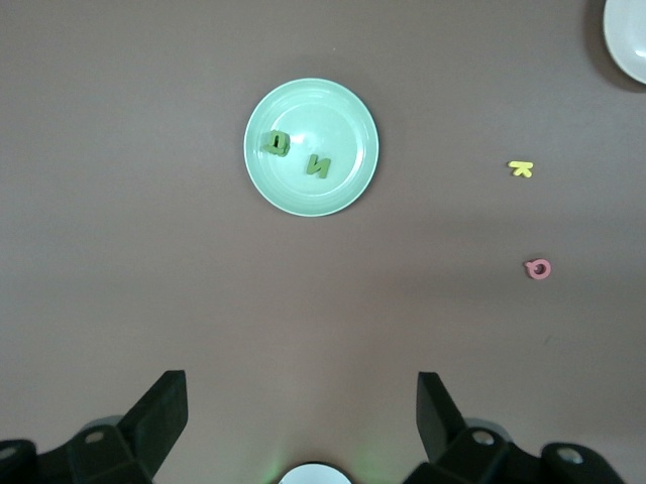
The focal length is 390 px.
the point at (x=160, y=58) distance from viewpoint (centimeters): 58.8
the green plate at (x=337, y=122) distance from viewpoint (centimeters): 58.5
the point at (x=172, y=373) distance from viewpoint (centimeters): 14.5
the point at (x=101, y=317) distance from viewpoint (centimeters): 67.7
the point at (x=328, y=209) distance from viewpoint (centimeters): 59.5
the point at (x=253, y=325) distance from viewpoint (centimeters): 66.2
